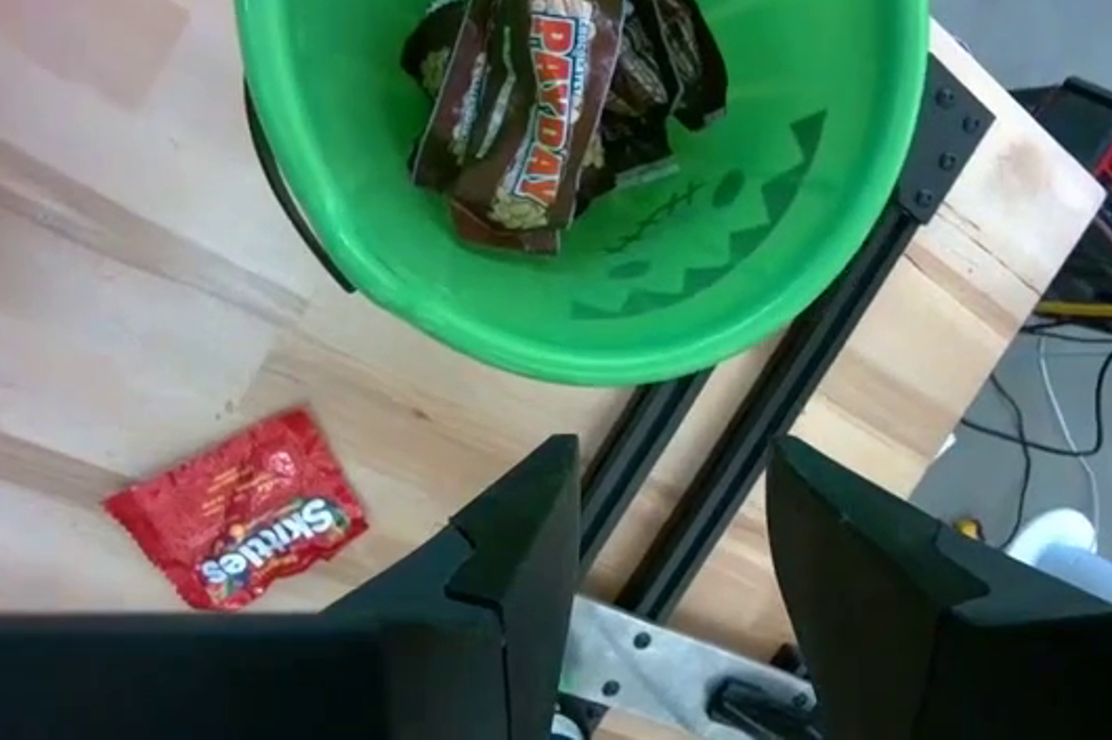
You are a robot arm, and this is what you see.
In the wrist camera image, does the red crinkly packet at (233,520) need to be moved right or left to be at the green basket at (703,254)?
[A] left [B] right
[B]
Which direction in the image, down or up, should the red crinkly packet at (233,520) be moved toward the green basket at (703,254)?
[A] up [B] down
[A]
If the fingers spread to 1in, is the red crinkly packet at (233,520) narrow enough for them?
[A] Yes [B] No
[B]
